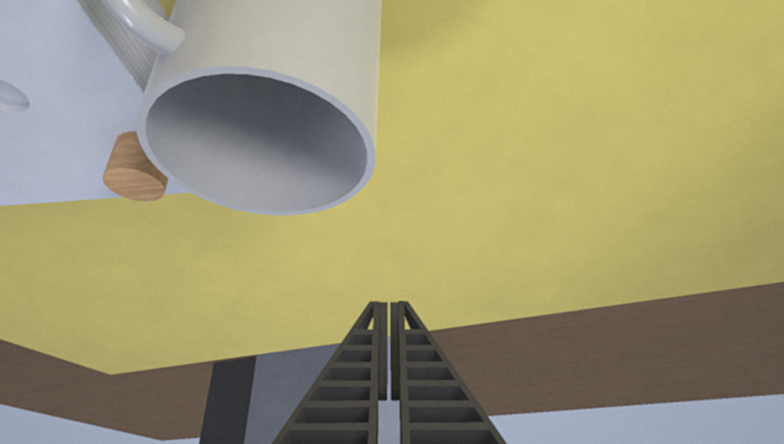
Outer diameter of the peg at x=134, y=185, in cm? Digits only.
2.8
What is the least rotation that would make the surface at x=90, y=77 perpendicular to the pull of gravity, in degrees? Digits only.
0
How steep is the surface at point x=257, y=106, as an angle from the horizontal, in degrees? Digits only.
90
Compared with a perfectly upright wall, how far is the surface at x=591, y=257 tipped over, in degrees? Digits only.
90
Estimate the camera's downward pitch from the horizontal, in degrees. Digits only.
31
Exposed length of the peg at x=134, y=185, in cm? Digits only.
2.2
